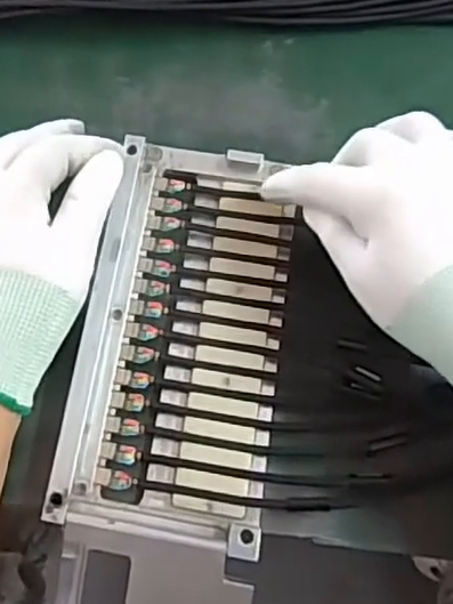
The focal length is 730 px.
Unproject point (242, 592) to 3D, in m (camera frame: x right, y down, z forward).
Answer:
(0.006, 0.129, 0.343)

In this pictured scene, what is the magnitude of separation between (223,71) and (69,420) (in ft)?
0.734

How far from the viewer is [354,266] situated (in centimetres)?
33.7

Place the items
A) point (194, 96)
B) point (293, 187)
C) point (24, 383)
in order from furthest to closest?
point (194, 96), point (293, 187), point (24, 383)

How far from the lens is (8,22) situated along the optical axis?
0.424 m

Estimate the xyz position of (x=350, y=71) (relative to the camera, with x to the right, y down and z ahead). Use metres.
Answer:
(0.075, -0.139, 0.432)

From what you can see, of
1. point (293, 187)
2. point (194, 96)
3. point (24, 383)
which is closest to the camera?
point (24, 383)

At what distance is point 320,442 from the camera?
0.366 meters

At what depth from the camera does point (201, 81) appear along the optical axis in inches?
16.73

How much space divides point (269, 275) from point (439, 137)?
10.9 cm

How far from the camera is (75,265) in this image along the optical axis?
33.9 centimetres

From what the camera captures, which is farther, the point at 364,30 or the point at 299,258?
the point at 364,30

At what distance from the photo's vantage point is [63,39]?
42.4 centimetres

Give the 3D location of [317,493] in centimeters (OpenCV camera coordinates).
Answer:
(4.2, 8.9, 36.1)

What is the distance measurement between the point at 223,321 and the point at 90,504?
0.358 ft

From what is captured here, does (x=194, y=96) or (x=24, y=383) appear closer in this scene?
(x=24, y=383)

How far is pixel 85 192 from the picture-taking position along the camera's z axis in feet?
1.149

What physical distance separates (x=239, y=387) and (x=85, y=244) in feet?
0.342

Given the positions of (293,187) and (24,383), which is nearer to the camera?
(24,383)

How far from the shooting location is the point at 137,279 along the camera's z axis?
379mm

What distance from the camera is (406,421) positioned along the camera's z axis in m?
0.369

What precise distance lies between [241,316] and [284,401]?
47mm
